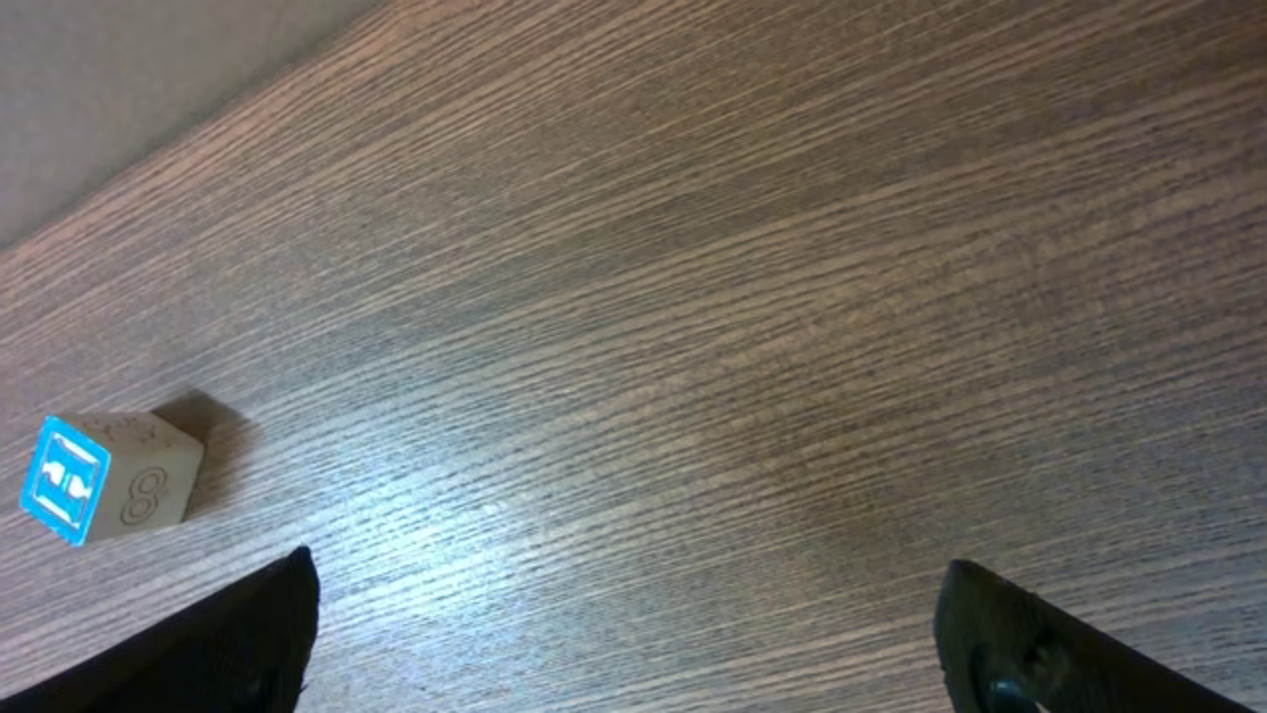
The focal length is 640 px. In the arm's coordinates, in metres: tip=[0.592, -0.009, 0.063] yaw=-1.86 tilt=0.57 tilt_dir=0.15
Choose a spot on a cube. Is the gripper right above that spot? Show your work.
Cube: pixel (111, 474)
Going straight down, the gripper lands at: (700, 515)
Error right in the image ≈ -0.161 m
Error up in the image ≈ 0.007 m
Image right, in the arm's axes = (cos(yaw), sin(yaw)) = (cos(-1.86), sin(-1.86)) = (-0.285, -0.958)
Image up, in the arm's axes = (-sin(yaw), cos(yaw)) = (0.958, -0.285)
Move = error right × image right + error up × image up = -0.161 × (-0.285, -0.958) + 0.007 × (0.958, -0.285) = (0.053, 0.152) m
Target = tip + move = (0.592, -0.009) + (0.053, 0.152) = (0.645, 0.143) m
Distance to move = √(0.053² + 0.152²) = 0.161 m
Lined up (within 0.02 m)? 0.161 ≥ 0.02, so no
